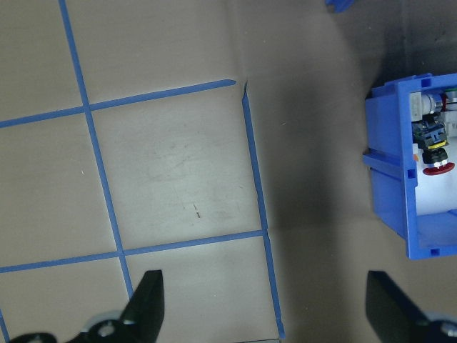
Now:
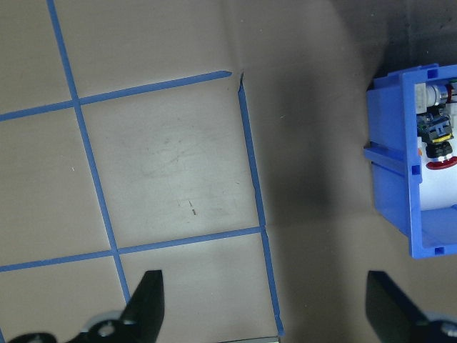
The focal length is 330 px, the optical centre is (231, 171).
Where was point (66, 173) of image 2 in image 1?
[75, 176]
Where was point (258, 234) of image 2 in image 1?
[261, 237]
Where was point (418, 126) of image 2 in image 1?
[414, 133]
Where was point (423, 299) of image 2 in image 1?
[422, 302]
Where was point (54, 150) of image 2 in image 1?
[65, 154]
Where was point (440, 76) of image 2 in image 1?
[434, 85]
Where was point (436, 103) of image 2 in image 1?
[431, 112]
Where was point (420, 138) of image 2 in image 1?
[416, 144]
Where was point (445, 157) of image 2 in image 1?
[440, 163]
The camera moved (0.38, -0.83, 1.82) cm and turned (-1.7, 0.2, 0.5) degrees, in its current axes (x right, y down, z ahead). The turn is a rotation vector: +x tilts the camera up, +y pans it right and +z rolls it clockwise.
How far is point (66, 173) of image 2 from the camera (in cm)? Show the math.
Match in image 1: (75, 176)
Lens distortion: small
Corrected for the turn = (75, 176) rotated by (1.7, -0.2, -0.5) degrees = (74, 168)
Shift in x = 74 - 66 = 8 px, too small to triangulate
Estimated depth ~ 50.7 cm
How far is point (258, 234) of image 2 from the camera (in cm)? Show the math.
Match in image 1: (261, 237)
Lens distortion: small
Corrected for the turn = (261, 237) rotated by (1.7, -0.2, -0.5) degrees = (260, 227)
Shift in y = 227 - 234 = -7 px, too small to triangulate
Estimated depth ~ 51.4 cm
